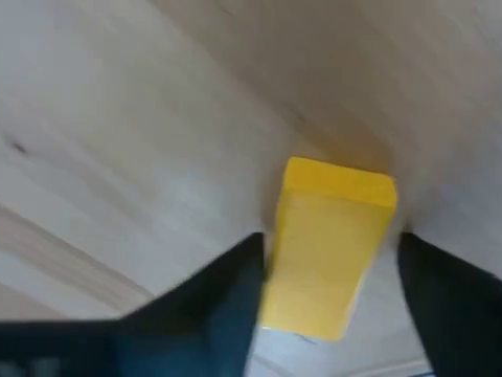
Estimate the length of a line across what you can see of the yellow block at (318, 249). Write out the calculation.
Real size ≈ 2.6 cm
Opposite edges: (274, 240), (370, 260)
Size in the image = √((370 − 274)² + (260 − 240)²) = 98 px
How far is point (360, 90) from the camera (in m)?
0.08
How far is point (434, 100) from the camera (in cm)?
8.1
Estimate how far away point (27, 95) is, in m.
0.10
